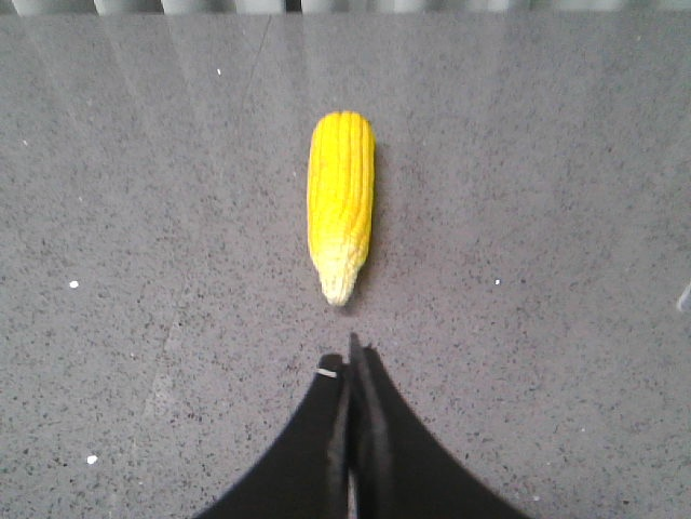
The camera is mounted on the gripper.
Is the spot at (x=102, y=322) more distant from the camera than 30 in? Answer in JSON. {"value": false}
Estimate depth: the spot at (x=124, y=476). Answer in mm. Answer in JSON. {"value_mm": 292}
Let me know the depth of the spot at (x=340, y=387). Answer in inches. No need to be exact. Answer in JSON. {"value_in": 4}
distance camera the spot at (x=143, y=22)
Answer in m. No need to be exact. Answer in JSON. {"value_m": 0.65}
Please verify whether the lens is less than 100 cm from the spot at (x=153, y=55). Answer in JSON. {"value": true}
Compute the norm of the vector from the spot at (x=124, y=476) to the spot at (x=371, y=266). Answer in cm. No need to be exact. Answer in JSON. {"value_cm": 20}
